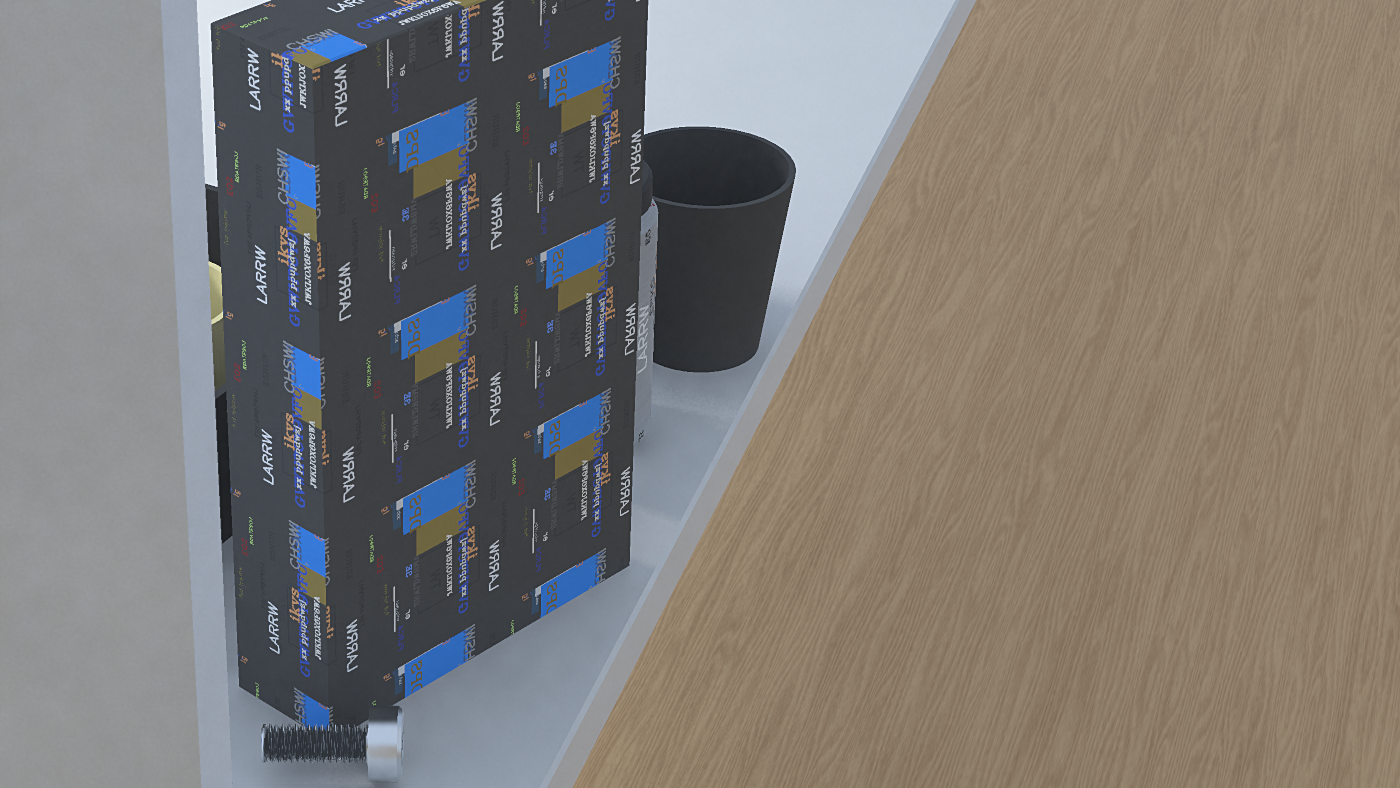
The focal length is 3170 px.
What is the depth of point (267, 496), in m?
1.25
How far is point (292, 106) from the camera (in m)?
1.15
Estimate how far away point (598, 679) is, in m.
1.33
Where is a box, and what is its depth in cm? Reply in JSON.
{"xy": [423, 329], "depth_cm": 123.5}
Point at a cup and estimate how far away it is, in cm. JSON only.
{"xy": [715, 242], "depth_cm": 150.7}
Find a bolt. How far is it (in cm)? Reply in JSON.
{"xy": [342, 744], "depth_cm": 125.6}
